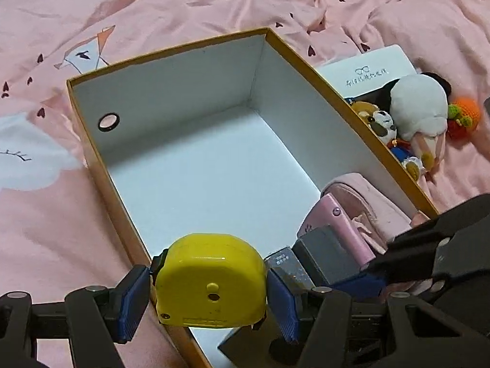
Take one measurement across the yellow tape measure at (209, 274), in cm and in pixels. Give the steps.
True size ≈ 4.1 cm
Edges: (209, 233), (209, 327)
Size in pixels = 327 − 233 = 94 px
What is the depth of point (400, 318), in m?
0.078
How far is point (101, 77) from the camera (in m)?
0.296
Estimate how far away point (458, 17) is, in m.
0.364
